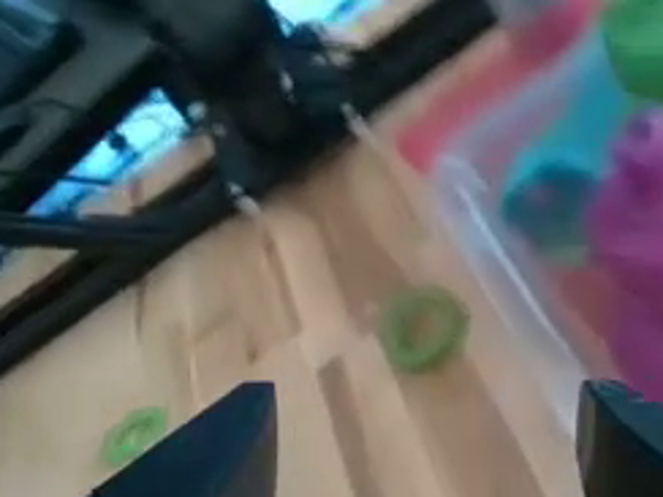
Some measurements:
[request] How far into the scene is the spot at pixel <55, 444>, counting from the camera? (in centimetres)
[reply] 64.9 cm
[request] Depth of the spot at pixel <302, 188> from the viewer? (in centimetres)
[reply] 69.2 cm
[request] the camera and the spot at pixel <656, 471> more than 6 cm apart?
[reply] yes
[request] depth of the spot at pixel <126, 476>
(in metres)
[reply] 0.078 m
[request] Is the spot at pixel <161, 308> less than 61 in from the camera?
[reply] yes
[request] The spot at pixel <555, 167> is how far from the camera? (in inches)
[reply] 13.4 in
